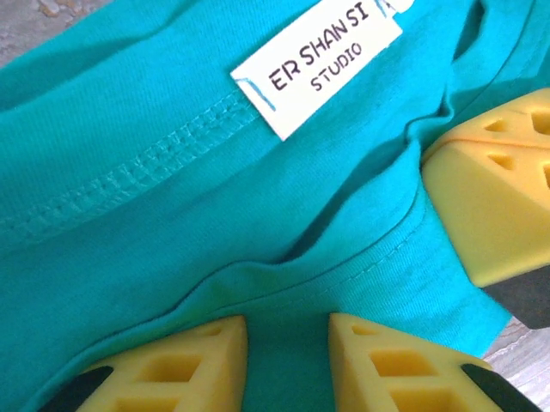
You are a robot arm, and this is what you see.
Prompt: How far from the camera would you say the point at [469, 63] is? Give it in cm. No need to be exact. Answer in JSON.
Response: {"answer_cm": 10}

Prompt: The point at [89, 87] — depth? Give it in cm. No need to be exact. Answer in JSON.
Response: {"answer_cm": 7}

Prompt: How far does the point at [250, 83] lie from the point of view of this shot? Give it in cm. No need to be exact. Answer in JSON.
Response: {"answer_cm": 7}

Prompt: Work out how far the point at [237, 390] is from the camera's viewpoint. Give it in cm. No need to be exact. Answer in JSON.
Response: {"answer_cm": 8}

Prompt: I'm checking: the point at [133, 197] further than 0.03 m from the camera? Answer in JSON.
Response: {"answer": true}

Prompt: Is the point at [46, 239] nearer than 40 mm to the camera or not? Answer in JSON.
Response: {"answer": false}

